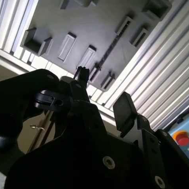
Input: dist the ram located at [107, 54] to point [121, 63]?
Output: 3.6 cm
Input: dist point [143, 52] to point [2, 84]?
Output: 29.8 cm
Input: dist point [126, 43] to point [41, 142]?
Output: 40.1 cm
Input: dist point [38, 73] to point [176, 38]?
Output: 30.3 cm
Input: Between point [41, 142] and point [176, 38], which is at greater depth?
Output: point [41, 142]
